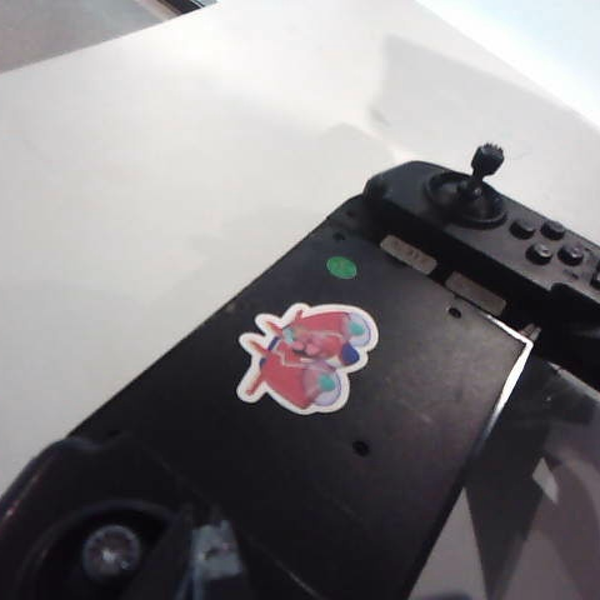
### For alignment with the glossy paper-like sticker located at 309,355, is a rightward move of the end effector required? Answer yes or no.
Yes

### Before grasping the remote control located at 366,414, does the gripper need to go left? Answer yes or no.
No

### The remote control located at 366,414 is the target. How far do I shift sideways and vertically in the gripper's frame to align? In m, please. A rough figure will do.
The gripper should go 0.04 m to the right and 0.02 m down.

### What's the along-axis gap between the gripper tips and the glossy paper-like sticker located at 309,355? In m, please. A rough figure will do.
It's 0.07 m.

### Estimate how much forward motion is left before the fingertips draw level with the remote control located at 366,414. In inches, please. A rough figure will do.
Looks like 2 in.

